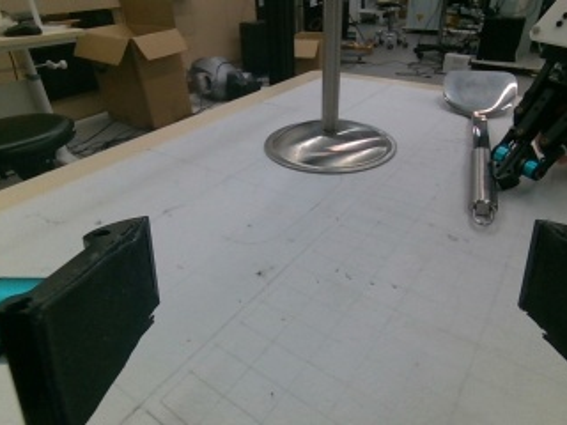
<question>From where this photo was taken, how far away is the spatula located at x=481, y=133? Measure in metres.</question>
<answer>Approx. 0.434 metres.</answer>
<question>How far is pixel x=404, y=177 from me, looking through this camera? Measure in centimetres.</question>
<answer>Approx. 37.3 centimetres.</answer>
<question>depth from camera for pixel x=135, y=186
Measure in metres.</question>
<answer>Approx. 0.380 metres.</answer>
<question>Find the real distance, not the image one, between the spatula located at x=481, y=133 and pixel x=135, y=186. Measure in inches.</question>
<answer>Approx. 15.0 inches.</answer>
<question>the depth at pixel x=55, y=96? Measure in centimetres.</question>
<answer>Approx. 219.4 centimetres.</answer>
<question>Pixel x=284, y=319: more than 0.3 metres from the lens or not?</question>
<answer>No.</answer>
